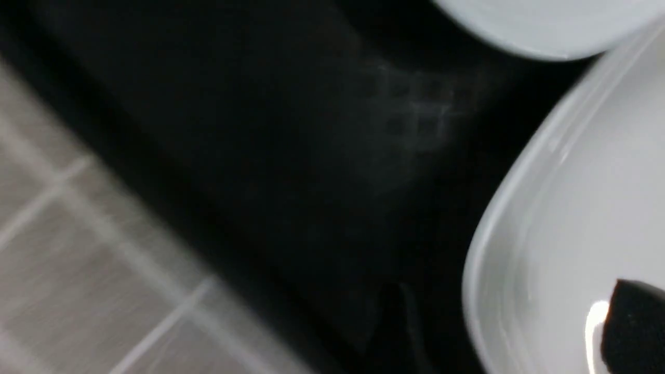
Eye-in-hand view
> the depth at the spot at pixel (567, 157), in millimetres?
The spot at pixel (567, 157) sits about 148 millimetres away.
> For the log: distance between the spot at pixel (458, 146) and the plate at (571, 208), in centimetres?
About 4.1 centimetres, straight-line.
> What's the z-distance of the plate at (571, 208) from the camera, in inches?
Close to 6.0 inches.
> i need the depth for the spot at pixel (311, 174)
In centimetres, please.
Somewhere near 14.3 centimetres.
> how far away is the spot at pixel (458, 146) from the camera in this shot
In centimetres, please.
That's 15.2 centimetres.
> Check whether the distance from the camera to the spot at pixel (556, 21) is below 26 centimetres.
yep
